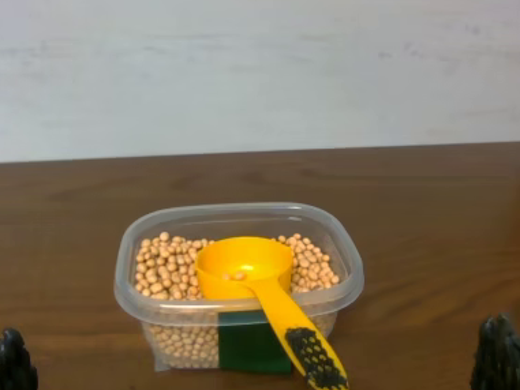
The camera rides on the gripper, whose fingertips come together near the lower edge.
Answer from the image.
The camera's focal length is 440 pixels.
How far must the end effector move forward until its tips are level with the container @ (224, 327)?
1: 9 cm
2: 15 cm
2
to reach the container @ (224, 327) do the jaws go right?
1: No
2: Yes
1
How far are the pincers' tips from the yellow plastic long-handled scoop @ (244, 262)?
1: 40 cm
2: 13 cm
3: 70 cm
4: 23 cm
4
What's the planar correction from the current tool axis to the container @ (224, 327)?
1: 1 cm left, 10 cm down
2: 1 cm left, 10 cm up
1
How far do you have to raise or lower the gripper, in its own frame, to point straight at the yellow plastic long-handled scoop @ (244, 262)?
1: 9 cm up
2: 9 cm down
2
